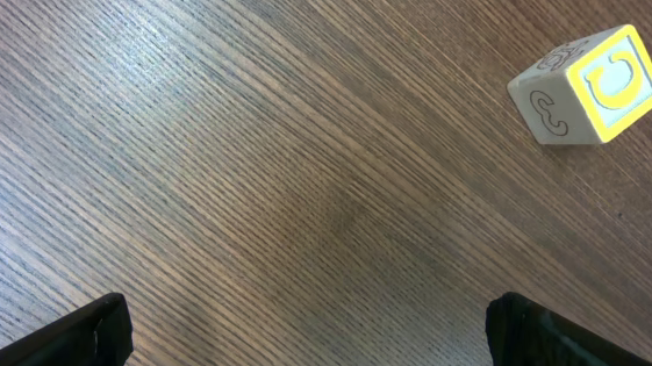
[INFO] range to the spot at pixel (42, 345): 0.07m
[INFO] the spot at pixel (416, 282) z distance from camera: 0.16m
[INFO] the spot at pixel (115, 173) z-depth: 0.13m
[INFO] depth of the spot at pixel (296, 252): 0.15m
[INFO] range to the spot at pixel (260, 107): 0.14m
